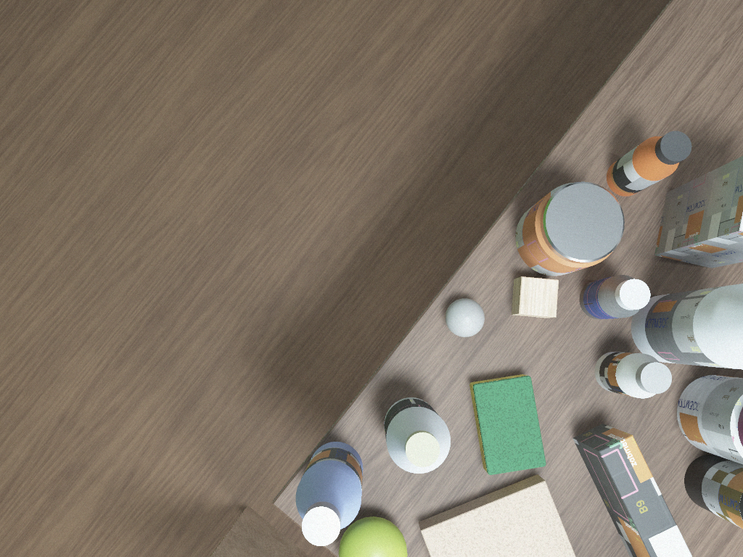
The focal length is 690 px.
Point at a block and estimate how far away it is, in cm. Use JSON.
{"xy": [535, 297], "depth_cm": 73.9}
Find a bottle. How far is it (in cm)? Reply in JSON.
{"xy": [614, 297], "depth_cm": 68.8}
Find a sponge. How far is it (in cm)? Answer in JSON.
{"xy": [507, 424], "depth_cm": 73.6}
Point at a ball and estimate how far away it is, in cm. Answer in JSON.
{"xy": [464, 318], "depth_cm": 73.5}
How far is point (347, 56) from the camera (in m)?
1.494
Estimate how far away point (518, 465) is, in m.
0.733
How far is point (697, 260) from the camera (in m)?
0.760
